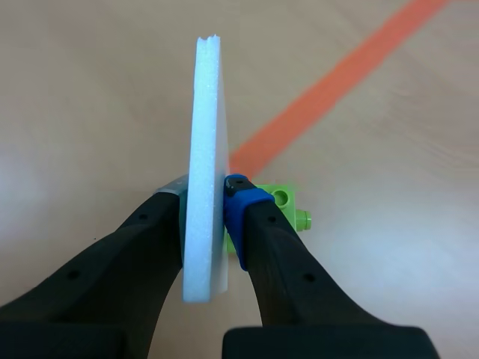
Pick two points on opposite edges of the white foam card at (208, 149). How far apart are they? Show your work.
True size: about 8.4 cm
Edges: (204, 302), (211, 36)
Apparent size = sqrt((211 - 204)^2 + (302 - 36)^2) = 266 px
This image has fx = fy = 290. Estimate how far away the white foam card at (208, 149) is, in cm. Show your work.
Distance = focal length * true size / apparent size = 290 * 8.4 / 266 = 9.2 cm
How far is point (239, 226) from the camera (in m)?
0.103
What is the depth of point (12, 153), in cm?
19.4
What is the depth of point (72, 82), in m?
0.218
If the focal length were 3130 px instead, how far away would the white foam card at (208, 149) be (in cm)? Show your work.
Distance = focal length * true size / apparent size = 3130 * 8.4 / 266 = 98.8 cm
